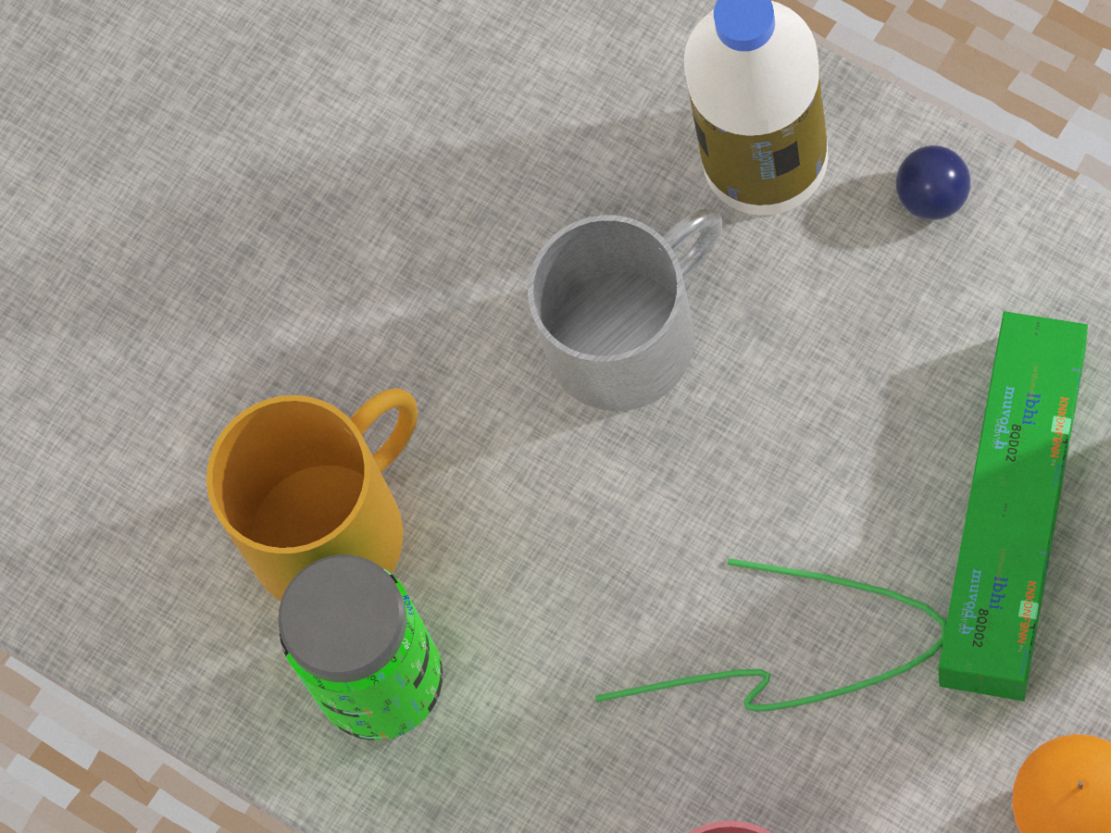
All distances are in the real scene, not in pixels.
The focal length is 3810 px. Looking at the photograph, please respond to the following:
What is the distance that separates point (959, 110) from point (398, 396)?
1.098 metres

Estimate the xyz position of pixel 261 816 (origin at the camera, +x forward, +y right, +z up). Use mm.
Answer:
(2830, -219, -298)

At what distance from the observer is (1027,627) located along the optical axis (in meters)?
1.922

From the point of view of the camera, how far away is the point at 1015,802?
6.214 ft

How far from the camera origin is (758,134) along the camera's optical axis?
1942 millimetres

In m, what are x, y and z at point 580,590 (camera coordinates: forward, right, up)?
(1.994, 0.013, -0.091)

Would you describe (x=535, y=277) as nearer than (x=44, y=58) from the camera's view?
Yes

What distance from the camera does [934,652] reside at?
6.432 ft

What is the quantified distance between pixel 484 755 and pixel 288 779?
0.103 metres

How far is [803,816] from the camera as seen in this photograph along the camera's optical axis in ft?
6.377

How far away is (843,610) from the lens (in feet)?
6.481

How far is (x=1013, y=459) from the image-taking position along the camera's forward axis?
195.0 cm

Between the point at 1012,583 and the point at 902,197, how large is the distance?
0.735ft

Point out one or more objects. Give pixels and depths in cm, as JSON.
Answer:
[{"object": "bottle", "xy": [757, 105], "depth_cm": 191.9}, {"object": "ball", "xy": [933, 182], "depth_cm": 200.3}]

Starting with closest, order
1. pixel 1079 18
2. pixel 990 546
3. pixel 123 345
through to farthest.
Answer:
pixel 990 546, pixel 123 345, pixel 1079 18

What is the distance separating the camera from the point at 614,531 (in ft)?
6.569

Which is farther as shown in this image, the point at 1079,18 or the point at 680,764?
the point at 1079,18

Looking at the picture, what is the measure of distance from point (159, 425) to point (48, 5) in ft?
0.856
